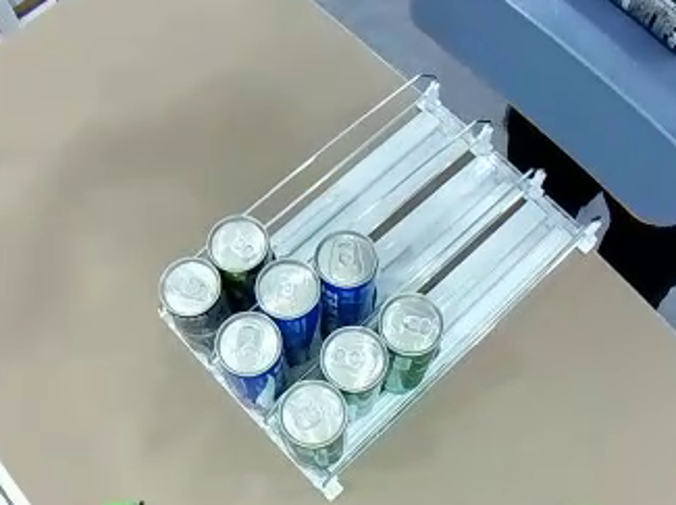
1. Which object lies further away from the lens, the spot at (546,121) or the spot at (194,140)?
the spot at (194,140)
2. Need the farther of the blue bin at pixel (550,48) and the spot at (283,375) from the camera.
the spot at (283,375)
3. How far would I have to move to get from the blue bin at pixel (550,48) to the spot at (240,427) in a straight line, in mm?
435 mm
